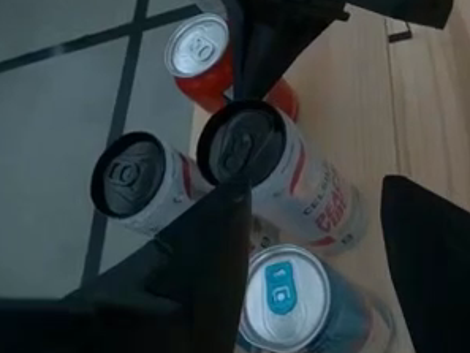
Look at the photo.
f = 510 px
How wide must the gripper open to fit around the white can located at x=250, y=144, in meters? 0.05 meters
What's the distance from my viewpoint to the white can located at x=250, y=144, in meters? 0.27 meters
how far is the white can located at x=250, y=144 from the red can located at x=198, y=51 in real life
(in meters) 0.12 meters
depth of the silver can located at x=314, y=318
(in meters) 0.24 meters
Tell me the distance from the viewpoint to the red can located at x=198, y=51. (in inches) 15 inches
